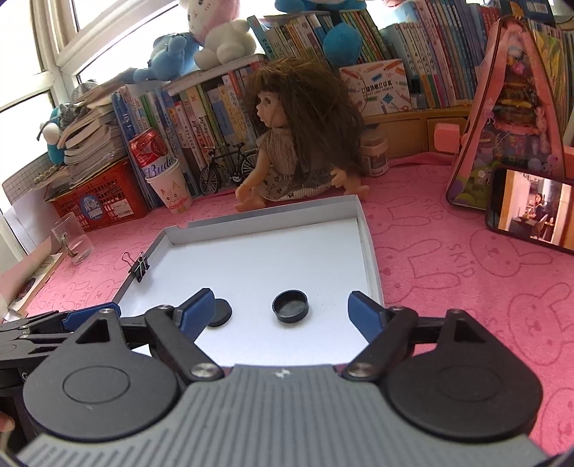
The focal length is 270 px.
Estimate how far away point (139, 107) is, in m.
0.470
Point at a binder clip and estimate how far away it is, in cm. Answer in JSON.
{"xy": [138, 266], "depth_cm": 32.8}
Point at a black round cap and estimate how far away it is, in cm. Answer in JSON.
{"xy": [290, 305], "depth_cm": 24.9}
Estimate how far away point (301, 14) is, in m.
0.392
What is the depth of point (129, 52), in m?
0.579
